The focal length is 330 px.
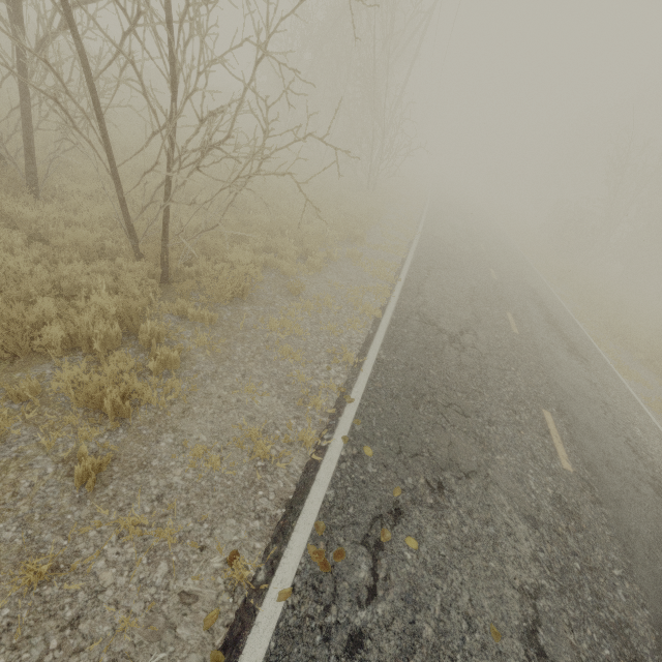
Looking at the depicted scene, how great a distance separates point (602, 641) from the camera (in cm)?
339

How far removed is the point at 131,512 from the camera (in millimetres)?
3131

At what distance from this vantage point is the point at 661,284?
97.8 ft

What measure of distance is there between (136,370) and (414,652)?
14.1ft

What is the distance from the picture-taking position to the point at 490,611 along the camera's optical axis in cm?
327

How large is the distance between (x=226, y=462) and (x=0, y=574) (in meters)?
1.88

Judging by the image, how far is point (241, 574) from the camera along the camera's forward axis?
2.91 metres

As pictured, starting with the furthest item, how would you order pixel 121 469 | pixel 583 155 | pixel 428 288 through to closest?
1. pixel 583 155
2. pixel 428 288
3. pixel 121 469

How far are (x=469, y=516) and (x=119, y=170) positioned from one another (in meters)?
10.6

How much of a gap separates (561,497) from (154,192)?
7906 millimetres

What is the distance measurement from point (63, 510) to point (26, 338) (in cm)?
251

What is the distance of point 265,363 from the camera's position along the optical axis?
5.39 metres

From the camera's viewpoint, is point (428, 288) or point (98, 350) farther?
point (428, 288)

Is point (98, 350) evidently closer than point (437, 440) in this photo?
Yes

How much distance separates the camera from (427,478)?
14.3 feet

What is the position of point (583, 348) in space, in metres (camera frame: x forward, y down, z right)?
(10.88, 0.56, 8.31)

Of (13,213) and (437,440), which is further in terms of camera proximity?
(13,213)

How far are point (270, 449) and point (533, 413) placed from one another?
522cm

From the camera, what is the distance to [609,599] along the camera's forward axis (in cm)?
379

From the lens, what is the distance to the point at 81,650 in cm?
237

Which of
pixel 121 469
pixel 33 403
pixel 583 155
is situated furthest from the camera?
pixel 583 155

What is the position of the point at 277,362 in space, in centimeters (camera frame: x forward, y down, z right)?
(551, 53, -89)
